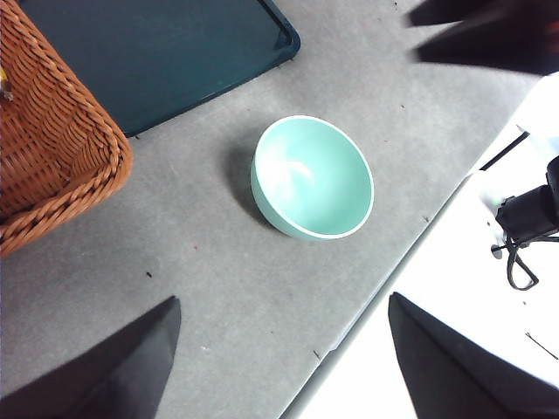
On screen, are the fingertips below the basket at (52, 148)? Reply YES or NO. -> YES.
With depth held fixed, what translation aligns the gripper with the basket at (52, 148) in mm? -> Shift 176 mm to the left and 9 mm up.
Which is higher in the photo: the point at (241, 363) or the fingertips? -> The fingertips are higher in the photo.
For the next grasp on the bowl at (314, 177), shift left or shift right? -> That's right.
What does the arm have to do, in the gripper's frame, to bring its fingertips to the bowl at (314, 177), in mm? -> In the end effector's own frame, reaching the bowl at (314, 177) takes a move of 28 mm to the right, 41 mm down and 291 mm forward.
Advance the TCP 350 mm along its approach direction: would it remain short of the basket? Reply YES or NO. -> NO
